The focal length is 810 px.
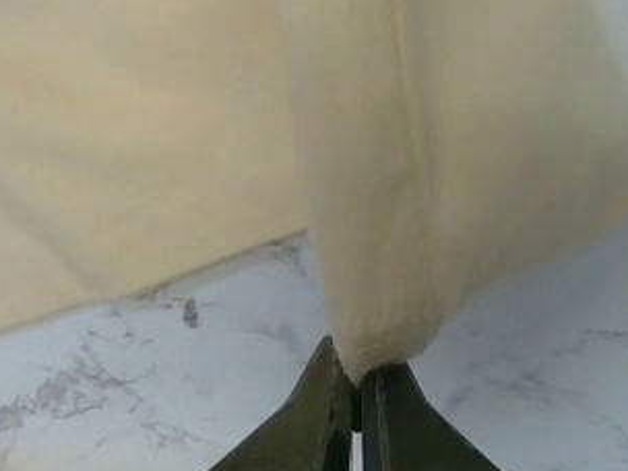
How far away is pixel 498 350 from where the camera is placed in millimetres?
212

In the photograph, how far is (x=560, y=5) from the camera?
0.164 metres

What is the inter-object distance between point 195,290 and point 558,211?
4.86 inches

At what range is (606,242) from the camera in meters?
0.187

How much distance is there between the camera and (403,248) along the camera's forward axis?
12.8cm

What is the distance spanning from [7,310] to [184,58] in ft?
0.446

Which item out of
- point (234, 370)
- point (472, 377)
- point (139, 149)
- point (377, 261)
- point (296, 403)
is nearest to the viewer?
point (296, 403)

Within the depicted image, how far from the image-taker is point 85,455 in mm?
316

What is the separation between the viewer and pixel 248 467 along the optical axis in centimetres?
8.6

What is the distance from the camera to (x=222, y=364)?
0.262m

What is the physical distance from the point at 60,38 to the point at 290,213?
0.084 metres

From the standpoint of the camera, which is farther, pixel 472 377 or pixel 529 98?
pixel 472 377

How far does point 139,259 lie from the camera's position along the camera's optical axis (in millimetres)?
263

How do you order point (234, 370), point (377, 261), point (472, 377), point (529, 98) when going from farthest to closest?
point (234, 370)
point (472, 377)
point (529, 98)
point (377, 261)

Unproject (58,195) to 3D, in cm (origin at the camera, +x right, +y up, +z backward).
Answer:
(-8.3, 1.3, -26.9)

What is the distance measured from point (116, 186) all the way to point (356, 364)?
15.2 cm

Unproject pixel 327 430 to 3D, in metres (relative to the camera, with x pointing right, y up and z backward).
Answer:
(0.002, -0.023, -0.096)

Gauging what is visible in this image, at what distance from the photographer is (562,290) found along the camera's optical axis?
0.197 m

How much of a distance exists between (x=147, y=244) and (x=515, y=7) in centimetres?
14.3

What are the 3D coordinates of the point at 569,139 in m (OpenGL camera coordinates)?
(0.054, 0.020, -0.167)

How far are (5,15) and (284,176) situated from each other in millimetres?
99

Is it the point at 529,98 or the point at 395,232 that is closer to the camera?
the point at 395,232
